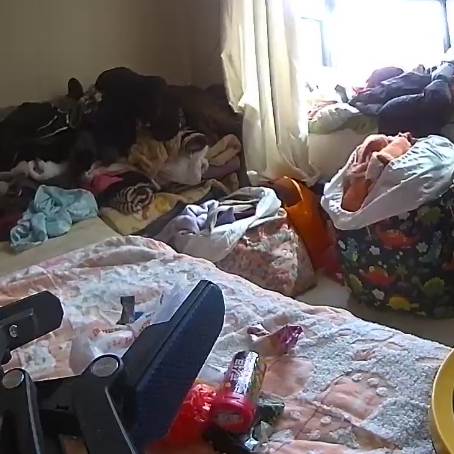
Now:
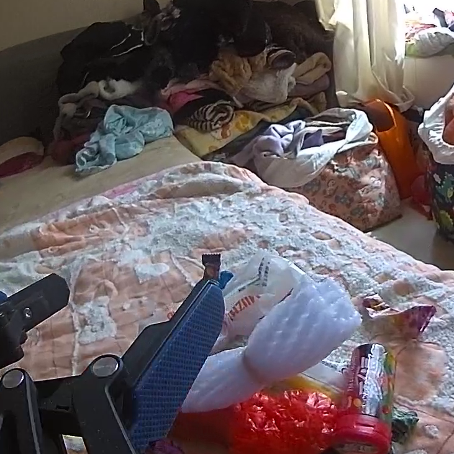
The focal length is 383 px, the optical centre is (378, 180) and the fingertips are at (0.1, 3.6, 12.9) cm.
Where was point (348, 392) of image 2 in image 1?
[224, 381]
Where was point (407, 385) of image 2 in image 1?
[279, 387]
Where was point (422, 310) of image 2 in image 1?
[290, 329]
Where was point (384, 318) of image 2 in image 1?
[263, 340]
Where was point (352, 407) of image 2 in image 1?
[224, 388]
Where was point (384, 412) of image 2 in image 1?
[247, 391]
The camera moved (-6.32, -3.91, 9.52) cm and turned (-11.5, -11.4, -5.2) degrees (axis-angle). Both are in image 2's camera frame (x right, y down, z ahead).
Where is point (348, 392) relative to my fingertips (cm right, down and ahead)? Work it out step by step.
Match in image 1: (224, 381)
Lens distortion: too large to triangulate
Estimated depth ≈ 22.2 cm
Right of the camera ≈ -2.0 cm
Down from the camera ≈ 13.8 cm
Offset = (right, down, depth) - fingertips = (-2.0, 13.8, 22.2) - (0.1, 3.6, 12.9) = (-2.1, 10.2, 9.3) cm
Between the fingers? no
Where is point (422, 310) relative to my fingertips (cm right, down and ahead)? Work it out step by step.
Match in image 1: (290, 329)
Lens distortion: too large to triangulate
Estimated depth ≈ 30.9 cm
Right of the camera ≈ 3.7 cm
Down from the camera ≈ 10.9 cm
Offset = (right, down, depth) - fingertips = (3.7, 10.9, 30.9) - (0.1, 3.6, 12.9) = (3.6, 7.3, 18.0) cm
Between the fingers? no
